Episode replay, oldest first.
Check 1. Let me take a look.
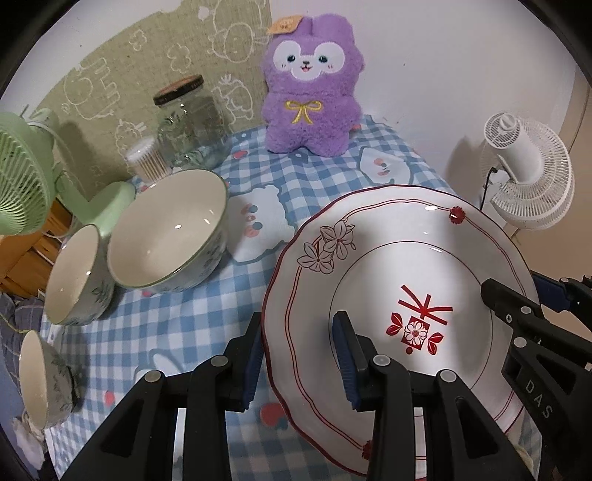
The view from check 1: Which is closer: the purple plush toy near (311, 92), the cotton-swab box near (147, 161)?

the purple plush toy

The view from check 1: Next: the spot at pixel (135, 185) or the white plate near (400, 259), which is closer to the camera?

the white plate near (400, 259)

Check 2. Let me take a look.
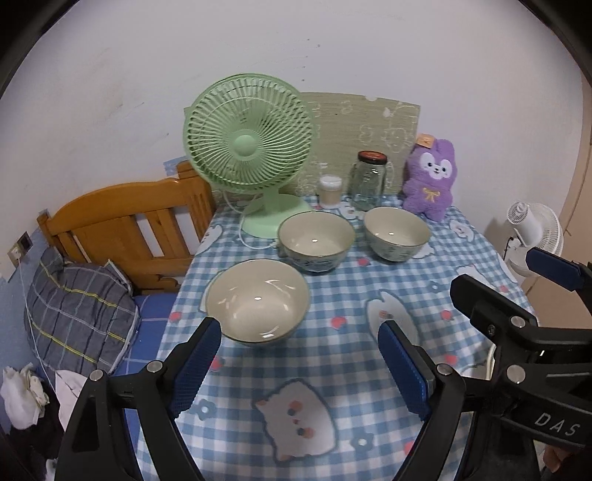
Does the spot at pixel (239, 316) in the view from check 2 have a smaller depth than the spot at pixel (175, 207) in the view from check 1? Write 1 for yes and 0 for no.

0

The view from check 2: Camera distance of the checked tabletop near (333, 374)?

10.2 inches

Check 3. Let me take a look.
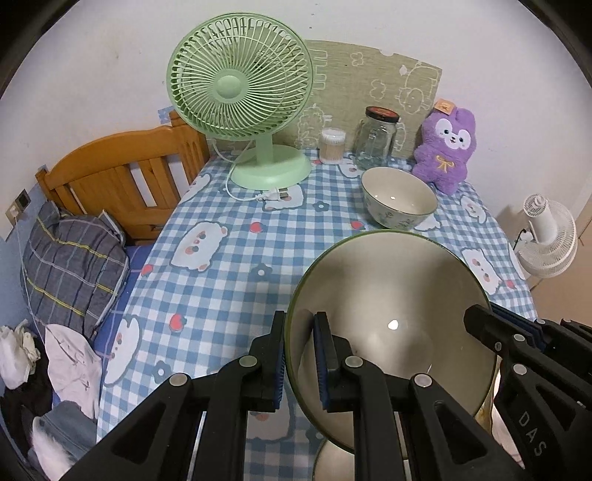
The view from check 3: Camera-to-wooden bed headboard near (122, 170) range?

20.6 inches

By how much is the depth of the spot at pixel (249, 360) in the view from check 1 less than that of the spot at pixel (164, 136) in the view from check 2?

14.7 inches

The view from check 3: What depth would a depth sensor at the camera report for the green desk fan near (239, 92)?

9.1 inches

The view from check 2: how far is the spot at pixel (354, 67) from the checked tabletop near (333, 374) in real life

23.8 inches

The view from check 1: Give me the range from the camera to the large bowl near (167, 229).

8.1 inches

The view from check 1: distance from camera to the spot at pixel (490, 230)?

4.6 inches

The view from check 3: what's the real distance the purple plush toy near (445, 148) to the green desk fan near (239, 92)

16.6 inches

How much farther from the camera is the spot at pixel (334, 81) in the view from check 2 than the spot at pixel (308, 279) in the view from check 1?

11.0 inches

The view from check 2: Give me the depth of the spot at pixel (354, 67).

14.7 inches

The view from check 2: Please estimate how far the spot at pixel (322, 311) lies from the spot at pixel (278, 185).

9.0 inches

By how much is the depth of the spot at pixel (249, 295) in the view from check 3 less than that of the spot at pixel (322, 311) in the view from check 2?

2.2 inches

